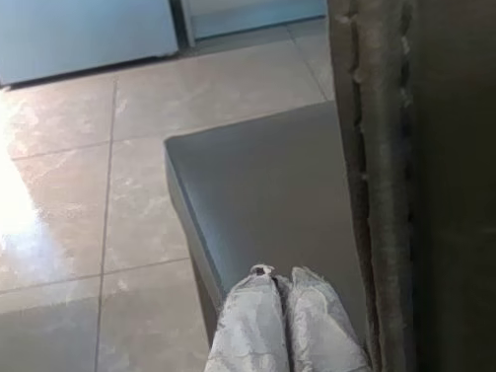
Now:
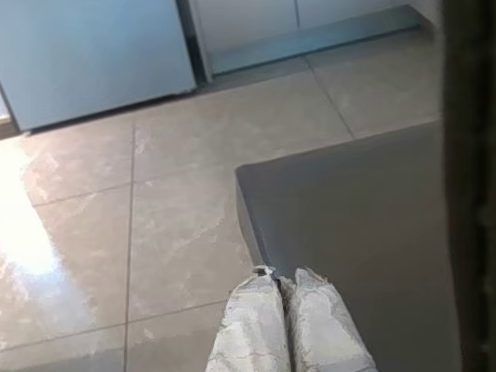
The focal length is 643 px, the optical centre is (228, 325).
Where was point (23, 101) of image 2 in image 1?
[4, 56]
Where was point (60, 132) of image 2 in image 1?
[41, 88]
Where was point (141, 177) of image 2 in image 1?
[121, 135]
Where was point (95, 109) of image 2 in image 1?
[76, 67]
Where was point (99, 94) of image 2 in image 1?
[81, 52]
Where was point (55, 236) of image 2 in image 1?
[34, 189]
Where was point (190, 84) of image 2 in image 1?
[173, 47]
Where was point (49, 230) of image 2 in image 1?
[28, 183]
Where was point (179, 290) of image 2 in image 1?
[154, 245]
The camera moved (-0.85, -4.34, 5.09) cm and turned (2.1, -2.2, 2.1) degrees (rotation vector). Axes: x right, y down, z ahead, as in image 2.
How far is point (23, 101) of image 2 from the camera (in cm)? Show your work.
Same point in image 1: (4, 56)
Lens distortion: small
Corrected for the turn = (4, 56) rotated by (-2.1, 2.2, -2.1) degrees = (25, 94)
Disparity in y = 94 - 101 = -7 px, too small to triangulate
Depth ~ 211.2 cm
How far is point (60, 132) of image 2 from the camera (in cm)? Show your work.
Same point in image 1: (41, 88)
Lens distortion: small
Corrected for the turn = (41, 88) rotated by (-2.1, 2.2, -2.1) degrees = (62, 123)
Disparity in y = 123 - 132 = -9 px, too small to triangulate
Depth ~ 213.9 cm
